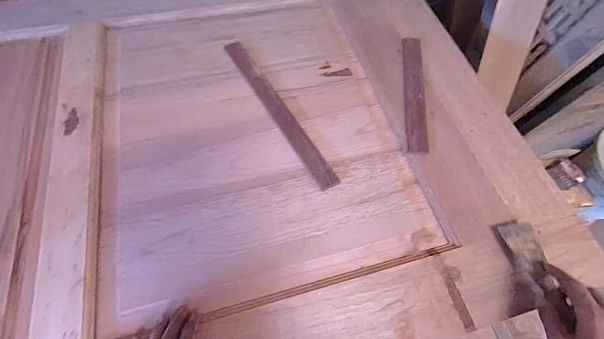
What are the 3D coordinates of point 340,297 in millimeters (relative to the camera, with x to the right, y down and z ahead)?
(52, 171, 379)

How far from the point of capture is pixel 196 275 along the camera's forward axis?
0.397 metres

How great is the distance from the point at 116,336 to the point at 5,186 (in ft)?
0.995

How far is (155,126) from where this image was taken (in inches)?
19.62

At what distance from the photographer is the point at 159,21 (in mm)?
608

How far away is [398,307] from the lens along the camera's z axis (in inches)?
14.81

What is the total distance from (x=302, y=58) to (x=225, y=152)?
0.257 meters

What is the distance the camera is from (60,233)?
0.400m

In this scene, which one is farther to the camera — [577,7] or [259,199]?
[577,7]

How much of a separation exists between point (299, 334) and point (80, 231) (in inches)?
13.29

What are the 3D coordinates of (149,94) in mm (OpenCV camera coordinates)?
(-283, -140, 527)

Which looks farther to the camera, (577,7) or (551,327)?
(577,7)

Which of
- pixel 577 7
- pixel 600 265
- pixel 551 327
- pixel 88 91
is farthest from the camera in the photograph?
pixel 577 7

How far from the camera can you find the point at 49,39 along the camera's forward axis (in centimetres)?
58.5

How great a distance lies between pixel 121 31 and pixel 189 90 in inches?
8.69

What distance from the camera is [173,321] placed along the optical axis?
1.165 feet

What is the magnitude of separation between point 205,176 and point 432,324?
0.388 m

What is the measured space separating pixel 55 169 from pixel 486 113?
755 millimetres

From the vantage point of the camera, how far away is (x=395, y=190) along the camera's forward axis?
46.4 centimetres

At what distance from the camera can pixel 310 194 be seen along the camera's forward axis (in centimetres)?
45.1

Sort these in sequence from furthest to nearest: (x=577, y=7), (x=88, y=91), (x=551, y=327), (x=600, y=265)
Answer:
(x=577, y=7) → (x=88, y=91) → (x=600, y=265) → (x=551, y=327)

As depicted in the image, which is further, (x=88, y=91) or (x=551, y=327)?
(x=88, y=91)

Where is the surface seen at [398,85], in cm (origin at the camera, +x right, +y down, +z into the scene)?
(18.9, -16.3, 55.4)
